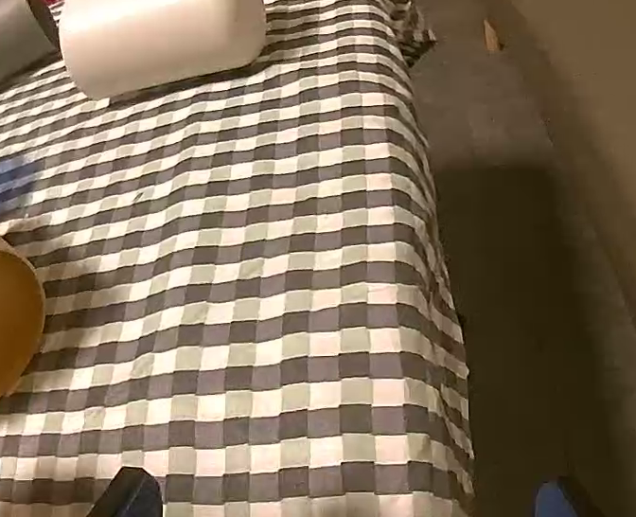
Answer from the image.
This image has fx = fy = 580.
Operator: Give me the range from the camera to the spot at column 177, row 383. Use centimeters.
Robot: Depth: 19.8 cm.
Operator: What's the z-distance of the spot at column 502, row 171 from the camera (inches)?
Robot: 36.7 in from the camera.
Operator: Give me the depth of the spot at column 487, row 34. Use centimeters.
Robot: Roughly 112.5 cm from the viewpoint.
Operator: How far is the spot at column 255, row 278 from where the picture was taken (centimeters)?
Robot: About 21.9 cm from the camera.
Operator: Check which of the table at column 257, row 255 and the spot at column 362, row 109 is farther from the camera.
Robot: The spot at column 362, row 109 lies farther out.
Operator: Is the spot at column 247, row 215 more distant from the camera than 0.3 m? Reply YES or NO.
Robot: NO
